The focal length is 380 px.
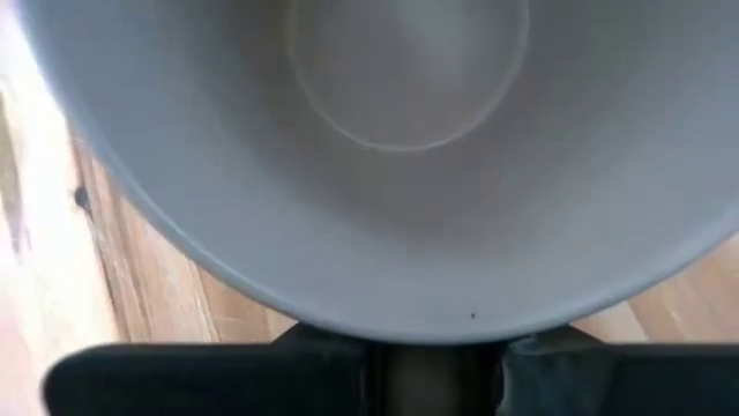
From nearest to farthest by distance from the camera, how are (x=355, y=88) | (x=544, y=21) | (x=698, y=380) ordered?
(x=698, y=380), (x=544, y=21), (x=355, y=88)

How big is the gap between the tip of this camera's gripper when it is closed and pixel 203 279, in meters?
0.080

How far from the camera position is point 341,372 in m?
0.044

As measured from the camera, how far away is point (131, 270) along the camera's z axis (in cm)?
14.5

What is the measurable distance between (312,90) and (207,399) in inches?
4.46

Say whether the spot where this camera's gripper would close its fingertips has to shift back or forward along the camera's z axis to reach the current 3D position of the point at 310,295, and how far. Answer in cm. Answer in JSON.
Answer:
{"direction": "back", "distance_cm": 5.0}

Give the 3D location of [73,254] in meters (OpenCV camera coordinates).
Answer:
(-0.117, 0.019, 0.149)

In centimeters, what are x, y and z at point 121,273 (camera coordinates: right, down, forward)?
(-9.5, 2.6, 14.5)

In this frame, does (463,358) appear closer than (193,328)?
Yes

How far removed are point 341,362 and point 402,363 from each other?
0.111ft

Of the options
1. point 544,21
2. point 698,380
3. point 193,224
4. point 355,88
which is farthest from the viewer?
point 355,88

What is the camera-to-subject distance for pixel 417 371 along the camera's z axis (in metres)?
0.074

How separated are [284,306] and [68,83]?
0.168 ft

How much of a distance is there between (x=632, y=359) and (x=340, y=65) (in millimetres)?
123

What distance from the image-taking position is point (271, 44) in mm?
122

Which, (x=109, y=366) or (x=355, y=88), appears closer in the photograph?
(x=109, y=366)

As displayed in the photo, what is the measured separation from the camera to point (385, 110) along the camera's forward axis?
13.3 centimetres

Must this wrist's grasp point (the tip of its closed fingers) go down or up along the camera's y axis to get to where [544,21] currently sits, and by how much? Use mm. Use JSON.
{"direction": "up", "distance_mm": 75}

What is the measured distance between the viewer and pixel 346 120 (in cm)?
13.3

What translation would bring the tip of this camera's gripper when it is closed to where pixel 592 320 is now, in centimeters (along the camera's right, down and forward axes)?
(6.6, 2.0, 1.7)

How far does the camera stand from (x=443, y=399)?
74 mm

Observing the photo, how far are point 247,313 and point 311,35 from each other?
10.2 cm

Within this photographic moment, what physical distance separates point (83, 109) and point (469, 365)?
0.268 feet

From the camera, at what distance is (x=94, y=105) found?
0.063m

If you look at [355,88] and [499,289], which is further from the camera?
[355,88]

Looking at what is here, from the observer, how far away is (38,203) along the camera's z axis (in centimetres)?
15.5

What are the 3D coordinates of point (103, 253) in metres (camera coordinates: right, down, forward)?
(-0.104, 0.018, 0.148)
